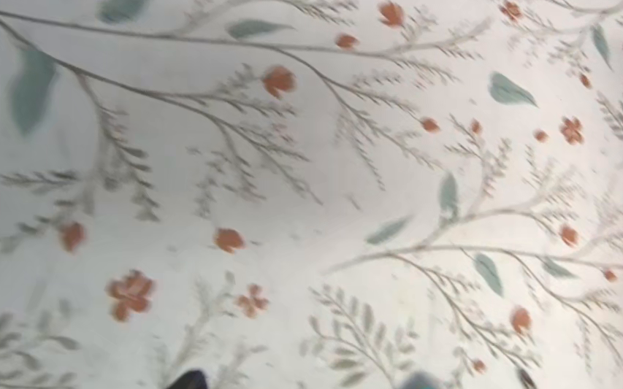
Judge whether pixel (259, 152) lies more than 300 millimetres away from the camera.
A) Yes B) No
B
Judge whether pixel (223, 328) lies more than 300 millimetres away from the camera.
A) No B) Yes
A
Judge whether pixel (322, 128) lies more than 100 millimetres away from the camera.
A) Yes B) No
A
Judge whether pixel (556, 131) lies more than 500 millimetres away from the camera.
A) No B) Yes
A
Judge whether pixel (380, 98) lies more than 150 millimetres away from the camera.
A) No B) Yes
B
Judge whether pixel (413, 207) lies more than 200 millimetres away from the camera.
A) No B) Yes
B
